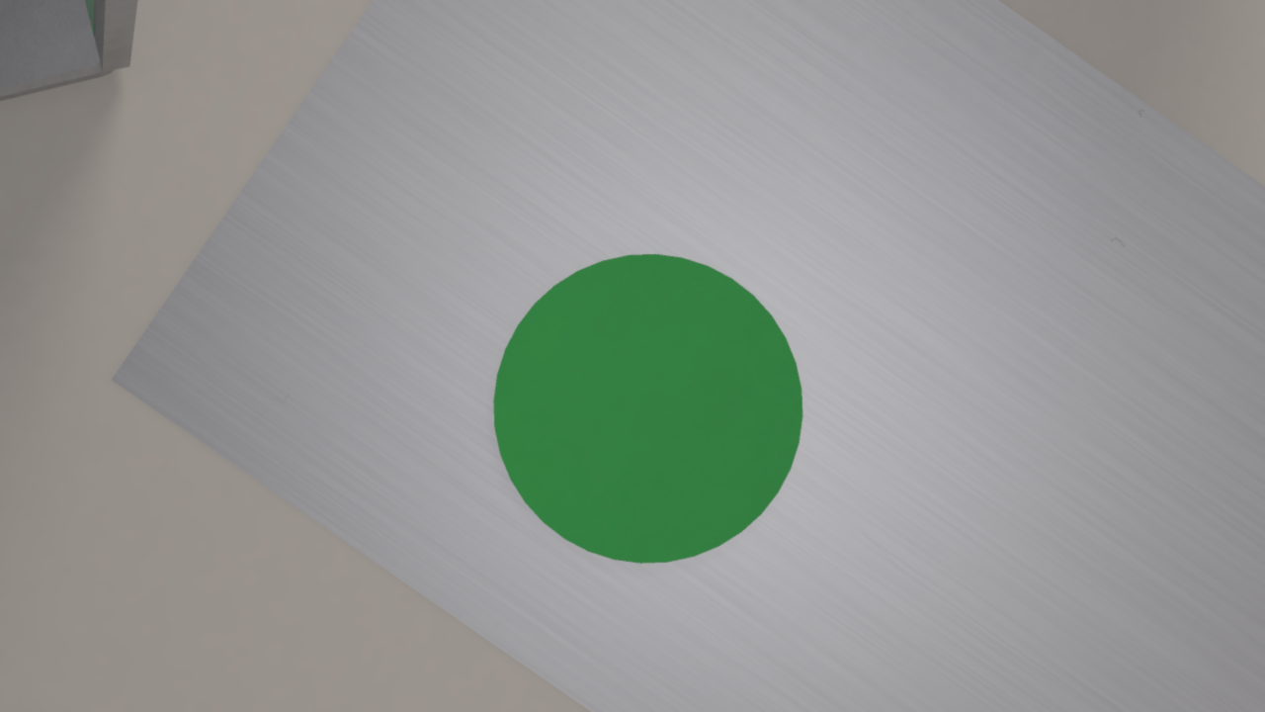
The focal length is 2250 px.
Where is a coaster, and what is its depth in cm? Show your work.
Location: (647, 408)
Edge pixels: (526, 313), (769, 503)
Span in the image = sqrt((769 - 526)**2 + (503 - 313)**2) = 308 px
Actual span ~ 9.0 cm
Depth = focal length * actual span / span in the image = 2250 * 9.0 / 308 = 65.7 cm
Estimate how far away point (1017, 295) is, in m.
0.66
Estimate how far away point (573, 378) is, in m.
0.66
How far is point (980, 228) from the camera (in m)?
0.66
